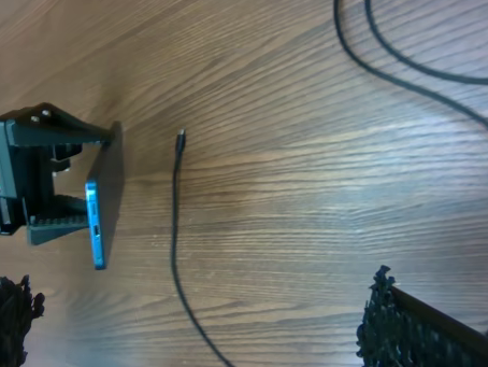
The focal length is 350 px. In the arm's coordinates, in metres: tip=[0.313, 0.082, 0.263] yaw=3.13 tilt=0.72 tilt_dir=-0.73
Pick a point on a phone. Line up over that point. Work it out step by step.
Phone: at (103, 230)
Where the gripper would land: (363, 214)
Error right in the image: about -0.154 m
Error up in the image: about -0.008 m
Image right, in the arm's axes = (cos(yaw), sin(yaw)) = (cos(3.13), sin(3.13)) = (-1.000, 0.012)
Image up, in the arm's axes = (-sin(yaw), cos(yaw)) = (-0.012, -1.000)
Move = error right * image right + error up * image up = -0.154 * (-1.000, 0.012) + (-0.008) * (-0.012, -1.000) = (0.154, 0.006) m
Target = tip + move = (0.313, 0.082) + (0.154, 0.006) = (0.467, 0.088) m
Length of the move = sqrt(0.154^2 + 0.006^2) = 0.154 m
Lined up already (within 0.02 m)? 0.154 >= 0.02, so no
